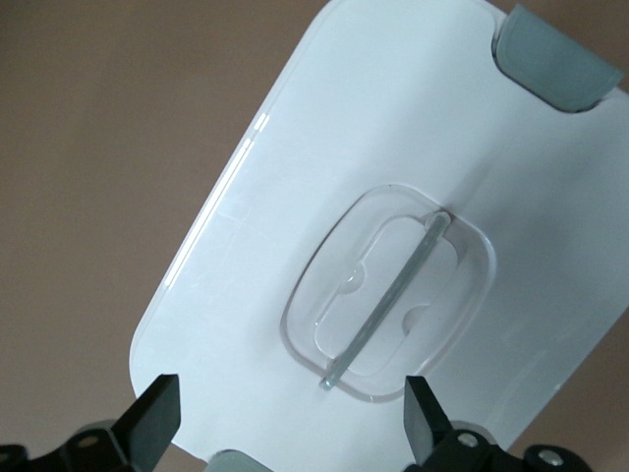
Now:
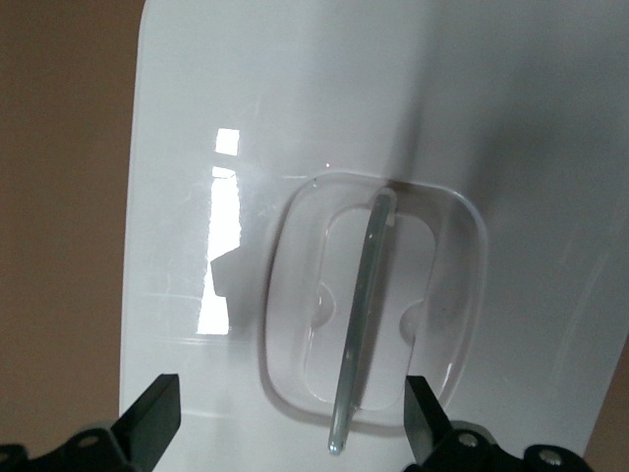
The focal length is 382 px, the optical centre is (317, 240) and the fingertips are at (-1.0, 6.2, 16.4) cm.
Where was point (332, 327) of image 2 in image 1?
[355, 298]
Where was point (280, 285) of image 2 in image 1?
[327, 252]
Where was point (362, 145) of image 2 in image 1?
[435, 176]
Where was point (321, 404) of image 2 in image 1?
[318, 355]
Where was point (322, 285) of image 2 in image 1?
[361, 264]
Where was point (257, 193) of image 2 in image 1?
[344, 177]
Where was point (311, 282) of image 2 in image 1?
[352, 258]
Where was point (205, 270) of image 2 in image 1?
[279, 217]
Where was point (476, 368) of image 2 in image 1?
[447, 368]
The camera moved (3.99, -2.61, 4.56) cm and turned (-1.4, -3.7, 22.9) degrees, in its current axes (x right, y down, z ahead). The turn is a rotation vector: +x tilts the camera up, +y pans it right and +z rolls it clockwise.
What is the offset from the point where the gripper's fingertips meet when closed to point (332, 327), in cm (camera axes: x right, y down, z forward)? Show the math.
Match in image 1: (355, 298)
Lens distortion: small
With the camera's turn undone = (355, 298) rotated by (1.4, 3.7, -22.9) degrees = (397, 265)
Shift in x = 397 − 332 = 65 px
Pixels from centre = 397 − 317 = 80 px
Depth = (focal length × move right − pixels from centre × move ahead) / shift = (382 × 3.99 − 80 × 4.56) / 65 = (1524.18 − 364.8) / 65 = 1159.38 / 65 = 17.8 cm
Right of the camera = (x − centre x) × depth / focal length = (332 − 317) × 17.8 / 382 = 0.7 cm
Down from the camera = (y − centre y) × depth / focal length = (327 − 240) × 17.8 / 382 = 4.1 cm
From the fingertips = (right, down, depth) − fingertips = (0.7, 4.1, 17.8) − (-1.0, 6.2, 16.4) = (1.7, -2.1, 1.4) cm
Between the fingers? no
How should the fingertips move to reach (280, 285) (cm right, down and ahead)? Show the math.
Match in image 1: (327, 252)
Lens distortion: small
With the camera's turn undone = (327, 252) rotated by (1.4, 3.7, -22.9) degrees = (353, 233)
Shift in x = 353 − 280 = 73 px
Pixels from centre = 353 − 317 = 36 px
Depth = (focal length × move right − pixels from centre × move ahead) / shift = (382 × 3.99 − 36 × 4.56) / 73 = (1524.18 − 164.16) / 73 = 1360.02 / 73 = 18.6 cm
Right of the camera = (x − centre x) × depth / focal length = (280 − 317) × 18.6 / 382 = -1.8 cm
Down from the camera = (y − centre y) × depth / focal length = (285 − 240) × 18.6 / 382 = 2.2 cm
From the fingertips = (right, down, depth) − fingertips = (-1.8, 2.2, 18.6) − (-1.0, 6.2, 16.4) = (-0.8, -4.0, 2.2) cm
Between the fingers? no
